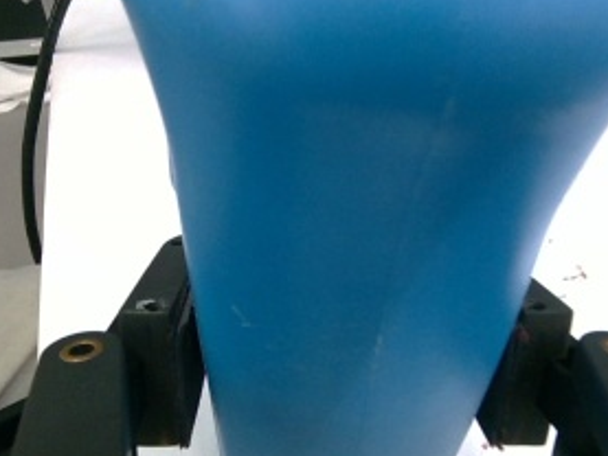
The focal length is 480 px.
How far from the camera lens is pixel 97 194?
0.26 meters

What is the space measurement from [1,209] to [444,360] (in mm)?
1437

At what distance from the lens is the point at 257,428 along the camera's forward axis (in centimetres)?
7.4

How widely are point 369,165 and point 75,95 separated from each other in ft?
1.20

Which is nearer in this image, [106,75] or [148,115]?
[148,115]

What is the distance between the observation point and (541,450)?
0.17 meters

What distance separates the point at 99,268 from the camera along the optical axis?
8.75 inches

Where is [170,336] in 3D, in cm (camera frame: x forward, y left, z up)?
(7.2, 2.1, -1.7)

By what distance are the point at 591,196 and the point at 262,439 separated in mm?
271

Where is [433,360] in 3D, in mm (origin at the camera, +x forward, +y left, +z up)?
(65, -17, -18)

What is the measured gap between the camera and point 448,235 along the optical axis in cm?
5.1

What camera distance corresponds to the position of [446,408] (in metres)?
0.07

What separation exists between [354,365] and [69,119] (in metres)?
0.33

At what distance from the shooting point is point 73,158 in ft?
0.95

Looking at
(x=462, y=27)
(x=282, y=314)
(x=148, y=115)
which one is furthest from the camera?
(x=148, y=115)

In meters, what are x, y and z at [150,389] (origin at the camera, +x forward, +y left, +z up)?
(0.074, 0.024, -0.026)

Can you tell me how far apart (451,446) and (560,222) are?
21.4 centimetres

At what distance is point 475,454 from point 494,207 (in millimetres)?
146

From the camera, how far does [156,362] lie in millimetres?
73

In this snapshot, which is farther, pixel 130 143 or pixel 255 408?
pixel 130 143

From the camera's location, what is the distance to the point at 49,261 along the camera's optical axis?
0.735ft

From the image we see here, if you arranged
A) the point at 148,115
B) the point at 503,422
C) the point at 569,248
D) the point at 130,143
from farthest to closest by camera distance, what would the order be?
1. the point at 148,115
2. the point at 130,143
3. the point at 569,248
4. the point at 503,422

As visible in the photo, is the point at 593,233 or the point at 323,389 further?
the point at 593,233
